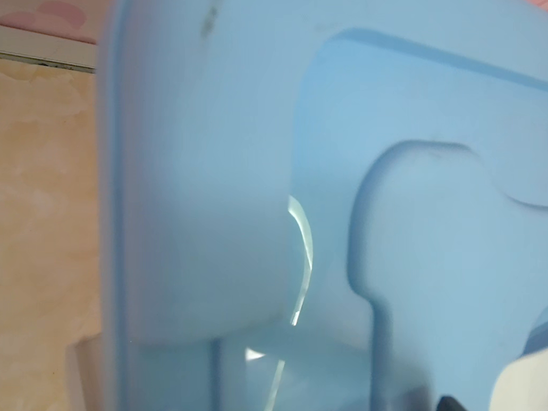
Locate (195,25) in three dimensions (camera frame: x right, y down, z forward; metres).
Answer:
(-0.011, -0.024, 0.053)

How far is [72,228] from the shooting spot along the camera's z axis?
0.269 metres

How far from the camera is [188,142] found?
0.054 m

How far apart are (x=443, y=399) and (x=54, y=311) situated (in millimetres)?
254

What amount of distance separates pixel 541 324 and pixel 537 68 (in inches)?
3.41

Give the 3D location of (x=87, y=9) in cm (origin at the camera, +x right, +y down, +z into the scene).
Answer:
(-14.6, -14.5, 29.4)

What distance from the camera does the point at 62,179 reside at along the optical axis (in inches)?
10.76

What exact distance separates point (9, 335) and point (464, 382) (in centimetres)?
26.3

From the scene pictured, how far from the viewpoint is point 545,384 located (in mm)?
132

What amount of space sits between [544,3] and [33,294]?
21.67 inches

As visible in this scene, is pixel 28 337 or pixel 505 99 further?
pixel 28 337

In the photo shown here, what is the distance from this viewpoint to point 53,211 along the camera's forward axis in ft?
0.870

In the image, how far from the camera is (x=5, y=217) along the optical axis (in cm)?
25.0

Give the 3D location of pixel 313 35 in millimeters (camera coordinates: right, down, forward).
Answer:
(7, -28, 63)

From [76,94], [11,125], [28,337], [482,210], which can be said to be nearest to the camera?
[482,210]

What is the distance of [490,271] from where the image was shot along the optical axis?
0.105 metres

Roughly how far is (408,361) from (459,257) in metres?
0.031

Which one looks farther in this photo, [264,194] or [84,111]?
[84,111]

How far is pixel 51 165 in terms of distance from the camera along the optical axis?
0.890ft

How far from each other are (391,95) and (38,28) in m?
0.330

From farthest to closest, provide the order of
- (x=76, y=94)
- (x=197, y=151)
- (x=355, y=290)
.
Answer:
(x=76, y=94) > (x=355, y=290) > (x=197, y=151)

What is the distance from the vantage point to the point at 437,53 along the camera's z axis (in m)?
0.084

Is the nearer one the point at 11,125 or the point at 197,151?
the point at 197,151
